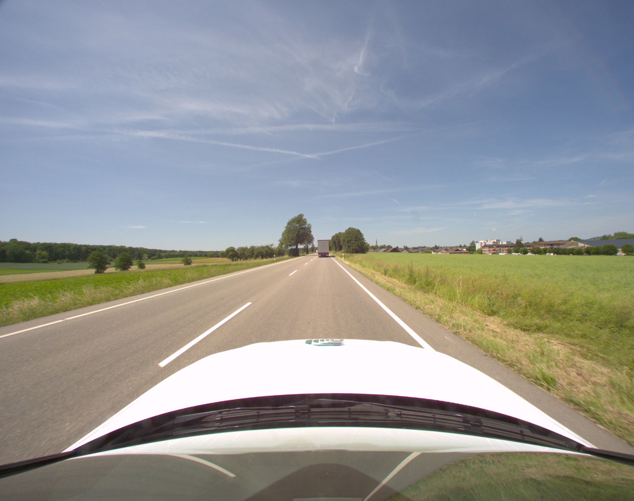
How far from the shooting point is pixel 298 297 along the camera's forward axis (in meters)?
7.82

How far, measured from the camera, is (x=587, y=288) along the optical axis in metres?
6.86

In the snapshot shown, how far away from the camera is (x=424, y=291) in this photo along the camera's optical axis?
33.4ft

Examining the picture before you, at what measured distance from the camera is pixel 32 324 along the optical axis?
206 inches

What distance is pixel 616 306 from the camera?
5.45 m

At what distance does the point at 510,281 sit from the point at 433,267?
8.78 m

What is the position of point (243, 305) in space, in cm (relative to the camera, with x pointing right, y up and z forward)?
(-220, -158, 673)

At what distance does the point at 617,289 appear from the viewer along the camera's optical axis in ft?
21.9

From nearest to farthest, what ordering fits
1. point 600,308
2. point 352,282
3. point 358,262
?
point 600,308, point 352,282, point 358,262

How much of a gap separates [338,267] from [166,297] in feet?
47.9

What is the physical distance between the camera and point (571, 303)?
6.04m

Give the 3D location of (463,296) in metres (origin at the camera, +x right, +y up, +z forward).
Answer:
(4.59, -1.51, 7.67)

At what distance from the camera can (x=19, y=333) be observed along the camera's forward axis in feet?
15.1

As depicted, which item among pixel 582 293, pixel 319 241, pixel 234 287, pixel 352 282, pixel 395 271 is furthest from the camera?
pixel 319 241

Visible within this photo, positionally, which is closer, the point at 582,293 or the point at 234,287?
the point at 582,293

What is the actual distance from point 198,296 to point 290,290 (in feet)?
10.8

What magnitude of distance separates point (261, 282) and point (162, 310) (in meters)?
5.70

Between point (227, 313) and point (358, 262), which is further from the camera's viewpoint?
point (358, 262)

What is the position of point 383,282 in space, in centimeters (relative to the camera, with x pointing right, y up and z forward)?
(291, -154, 1117)

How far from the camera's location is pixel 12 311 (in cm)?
766

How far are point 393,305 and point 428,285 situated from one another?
186 inches

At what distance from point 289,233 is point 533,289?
71.4 meters

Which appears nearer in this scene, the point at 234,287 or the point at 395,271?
the point at 234,287
